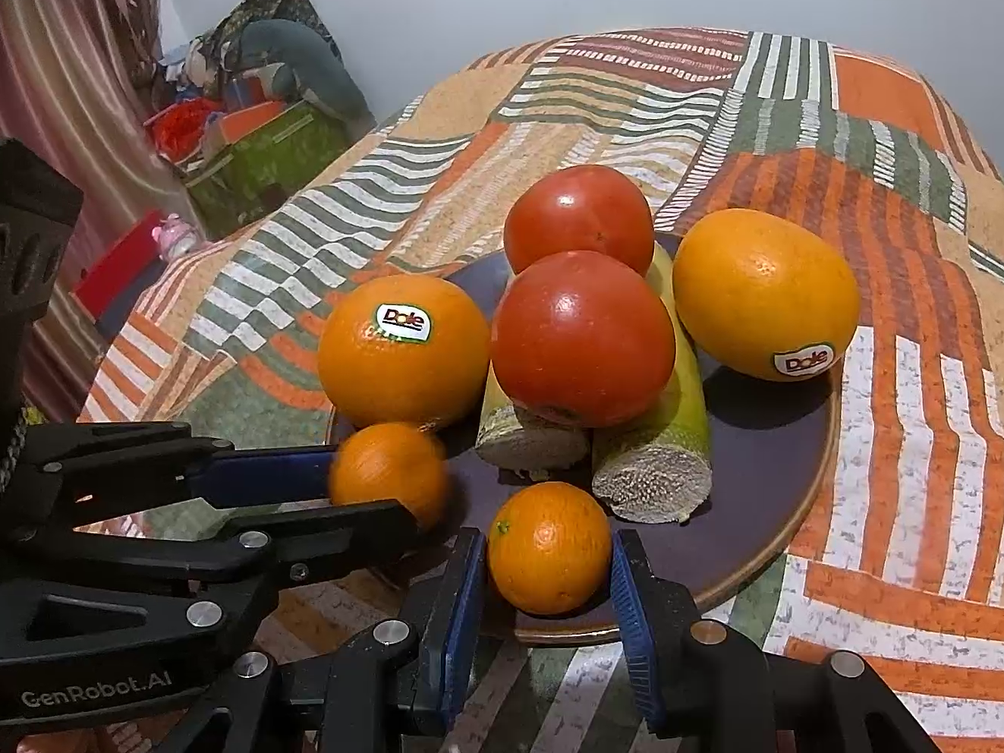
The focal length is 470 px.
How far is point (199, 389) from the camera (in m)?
0.213
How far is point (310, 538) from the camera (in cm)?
10.1
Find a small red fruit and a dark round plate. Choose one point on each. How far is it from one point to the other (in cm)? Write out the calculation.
Small red fruit: pixel (580, 333), depth ≈ 10.1 cm
Dark round plate: pixel (774, 433), depth ≈ 13.8 cm
Gap across the image ≈ 6.9 cm
Depth gap = 13.8 − 10.1 = 3.7 cm
Total distance = √(gap across the image² + depth gap²) = √(6.9² + 3.7²) = 7.8 cm
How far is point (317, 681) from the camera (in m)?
0.067
